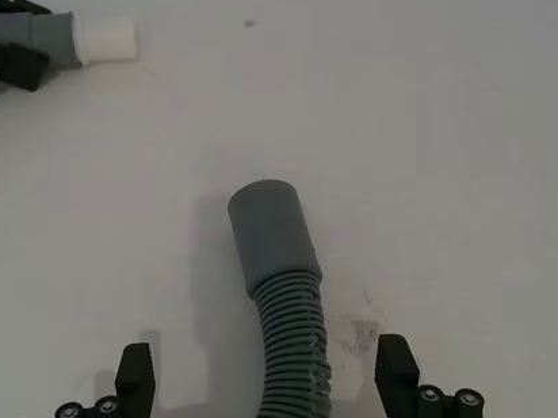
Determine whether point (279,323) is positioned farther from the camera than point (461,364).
no

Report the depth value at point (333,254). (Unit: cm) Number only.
22

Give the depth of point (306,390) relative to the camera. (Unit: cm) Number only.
16

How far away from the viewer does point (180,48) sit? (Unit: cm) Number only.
29

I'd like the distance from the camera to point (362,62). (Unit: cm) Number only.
29

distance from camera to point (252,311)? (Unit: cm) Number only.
20

